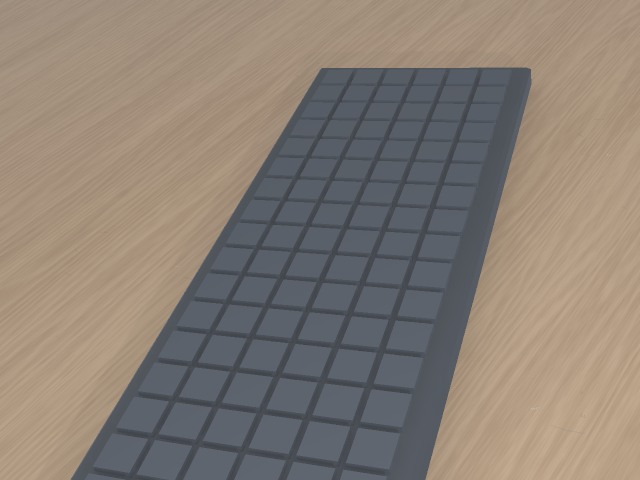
Work out how much farther the spot at pixel (x=427, y=126) lies from the camera than the spot at pixel (x=621, y=243) does.
(A) 7.9 cm
(B) 4.4 cm
A
Need the farther of the spot at pixel (x=81, y=468) and the spot at pixel (x=108, y=371) from the camera.
(A) the spot at pixel (x=108, y=371)
(B) the spot at pixel (x=81, y=468)
A
I'm wondering how far the spot at pixel (x=235, y=357) is from the keyboard located at (x=330, y=291).
(A) 14.2 cm
(B) 8.6 cm
(C) 23.4 cm
(D) 5.2 cm
D
The keyboard located at (x=330, y=291) is how far from the camera?
(A) 93.0 cm
(B) 39.7 cm
(C) 60.8 cm
B
Estimate the extra distance from the camera to the spot at pixel (x=537, y=150) compared with the spot at pixel (x=235, y=357).
(A) 19.6 cm
(B) 35.8 cm
(C) 10.8 cm
C
What is the distance between the camera and the spot at pixel (x=276, y=136)?
(A) 109.4 cm
(B) 450.0 cm
(C) 54.0 cm
(D) 221.9 cm
C
